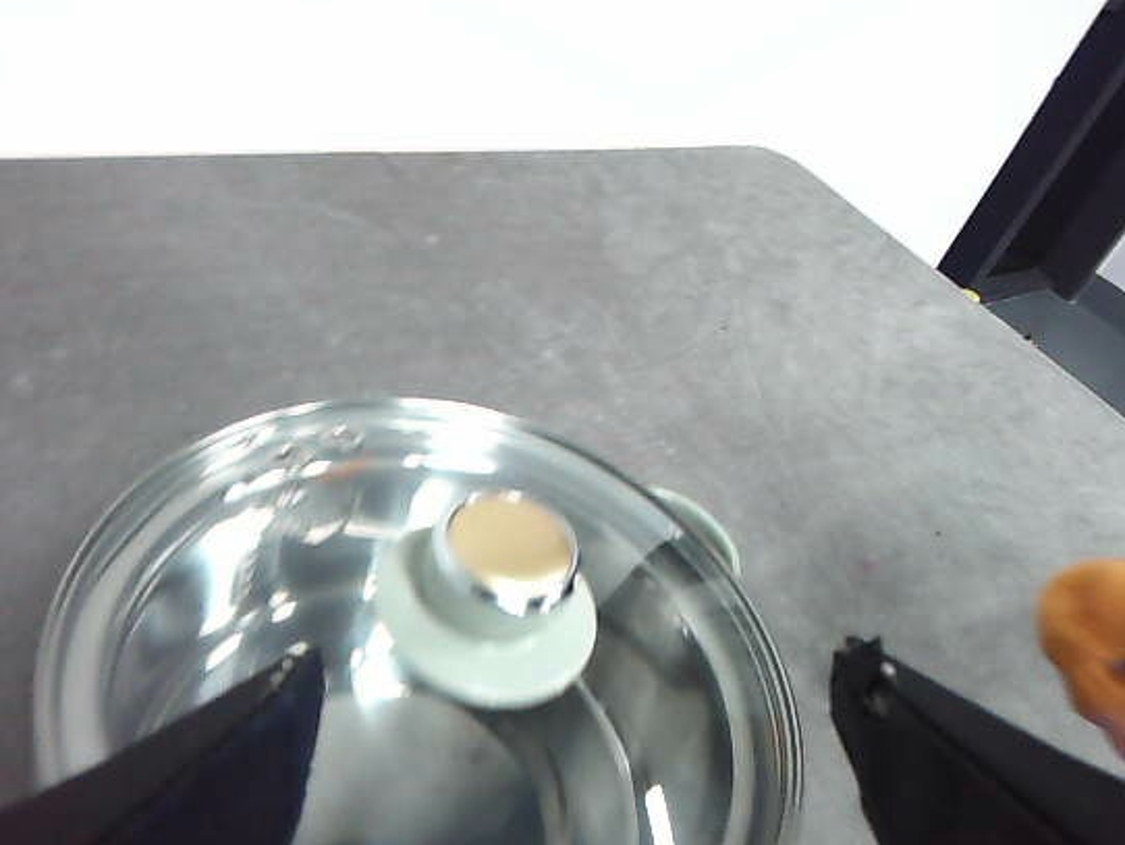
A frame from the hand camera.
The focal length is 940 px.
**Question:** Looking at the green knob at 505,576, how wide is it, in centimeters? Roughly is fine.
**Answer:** 6

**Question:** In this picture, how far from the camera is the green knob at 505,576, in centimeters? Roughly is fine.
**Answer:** 26

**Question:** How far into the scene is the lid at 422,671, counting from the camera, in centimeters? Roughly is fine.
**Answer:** 27

